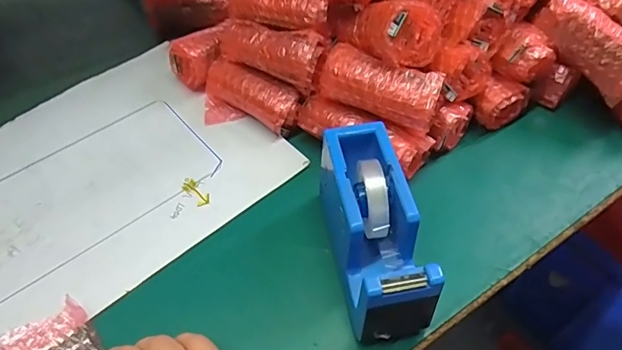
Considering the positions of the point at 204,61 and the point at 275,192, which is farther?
the point at 204,61

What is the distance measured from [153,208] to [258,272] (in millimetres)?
107

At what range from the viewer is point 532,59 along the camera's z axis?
1.222 feet

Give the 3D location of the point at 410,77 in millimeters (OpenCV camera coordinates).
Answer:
(78, -76, 345)

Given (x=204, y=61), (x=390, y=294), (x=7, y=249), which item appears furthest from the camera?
(x=204, y=61)

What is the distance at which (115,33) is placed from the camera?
60.4 cm

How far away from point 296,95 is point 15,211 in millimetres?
254

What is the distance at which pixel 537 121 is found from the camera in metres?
0.428

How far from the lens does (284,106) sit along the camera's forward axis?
390 millimetres

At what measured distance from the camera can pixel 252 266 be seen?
1.096ft

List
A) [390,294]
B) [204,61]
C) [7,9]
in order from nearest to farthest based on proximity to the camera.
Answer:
[390,294], [204,61], [7,9]

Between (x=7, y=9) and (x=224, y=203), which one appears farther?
(x=7, y=9)

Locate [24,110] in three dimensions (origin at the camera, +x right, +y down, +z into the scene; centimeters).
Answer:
(-28.5, -6.4, 44.0)

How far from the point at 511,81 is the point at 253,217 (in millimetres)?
255

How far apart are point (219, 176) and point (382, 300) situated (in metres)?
0.202

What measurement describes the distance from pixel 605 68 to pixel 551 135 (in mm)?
73

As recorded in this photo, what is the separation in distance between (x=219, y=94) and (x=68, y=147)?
0.147 m

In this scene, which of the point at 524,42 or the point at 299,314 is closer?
the point at 299,314

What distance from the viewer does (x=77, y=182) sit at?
37.9cm

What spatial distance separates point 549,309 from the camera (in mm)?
924

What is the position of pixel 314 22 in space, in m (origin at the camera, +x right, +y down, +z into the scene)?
(0.003, -0.131, 0.381)

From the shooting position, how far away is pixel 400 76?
0.347 meters

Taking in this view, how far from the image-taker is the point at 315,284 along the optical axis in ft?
1.058
